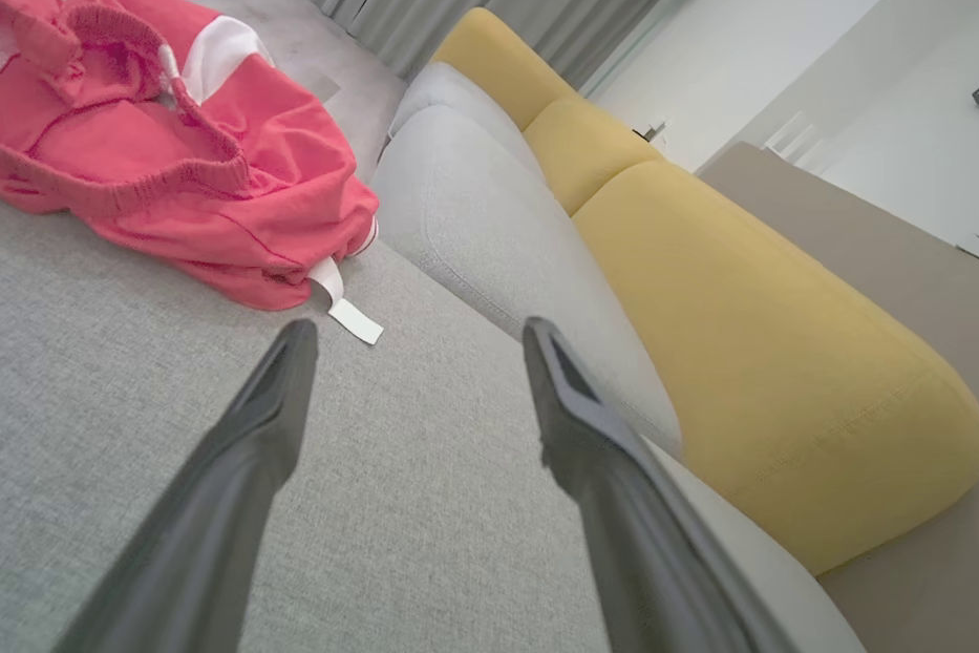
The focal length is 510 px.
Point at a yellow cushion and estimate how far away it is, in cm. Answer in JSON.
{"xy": [827, 413], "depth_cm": 71.2}
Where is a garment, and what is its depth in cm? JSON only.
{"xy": [193, 155], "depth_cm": 25.1}
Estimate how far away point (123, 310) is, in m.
0.217
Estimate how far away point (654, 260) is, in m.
1.224
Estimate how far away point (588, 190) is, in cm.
176.7
